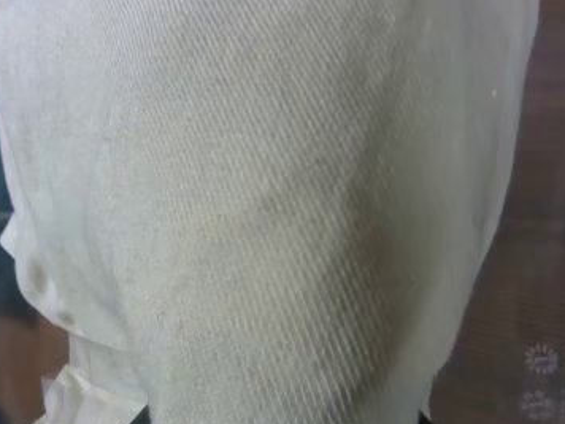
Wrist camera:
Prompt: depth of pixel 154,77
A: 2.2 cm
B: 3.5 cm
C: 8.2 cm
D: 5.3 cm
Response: C

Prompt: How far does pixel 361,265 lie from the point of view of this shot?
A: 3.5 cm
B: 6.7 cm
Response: B

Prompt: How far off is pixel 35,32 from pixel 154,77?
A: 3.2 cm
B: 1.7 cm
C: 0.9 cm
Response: A

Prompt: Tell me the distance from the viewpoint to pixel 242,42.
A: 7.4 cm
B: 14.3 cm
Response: A

